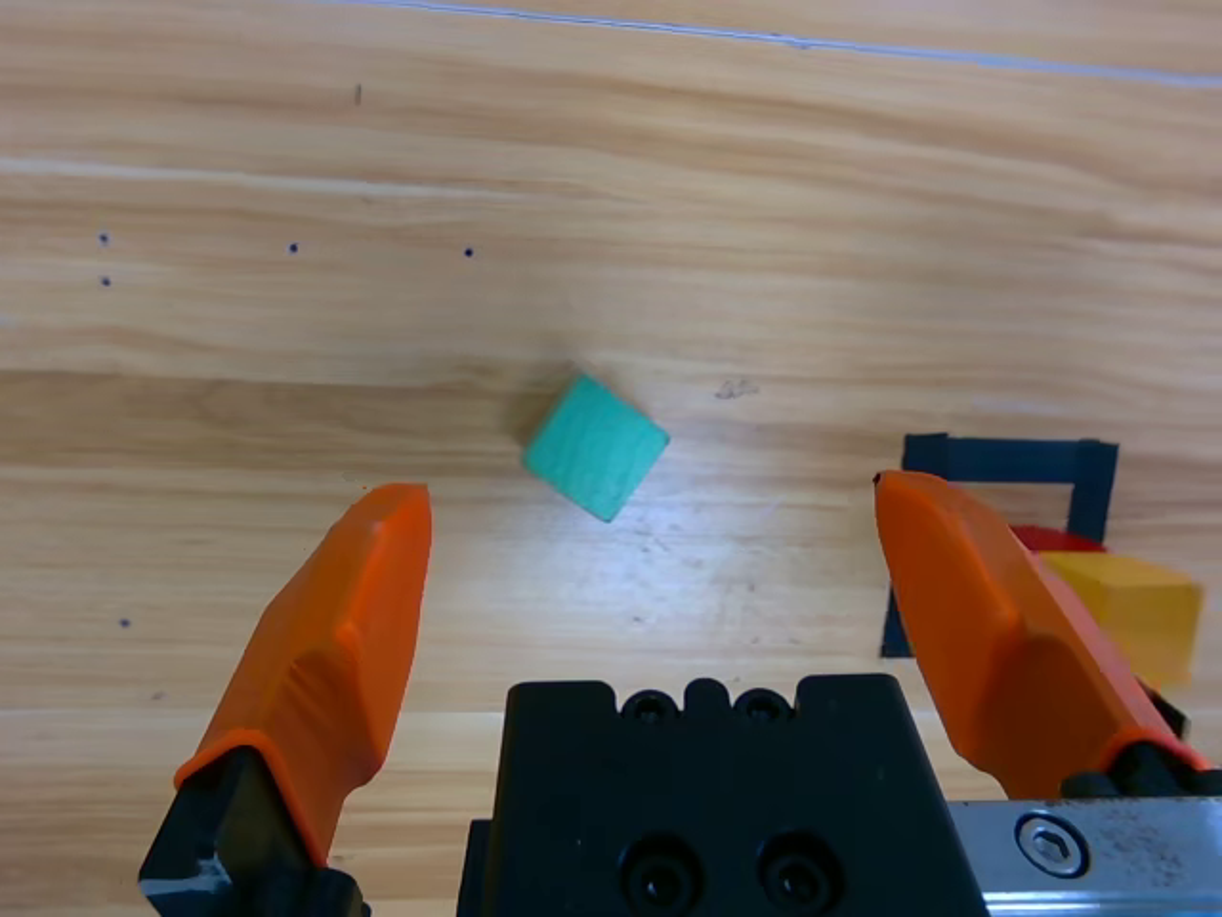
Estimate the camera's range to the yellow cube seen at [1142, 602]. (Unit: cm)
26.1 centimetres.
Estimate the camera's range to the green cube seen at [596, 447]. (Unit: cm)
27.3 centimetres.
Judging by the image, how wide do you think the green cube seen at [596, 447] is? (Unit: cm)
4.0 centimetres.
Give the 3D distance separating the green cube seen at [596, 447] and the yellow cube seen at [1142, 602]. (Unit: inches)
7.9 inches.
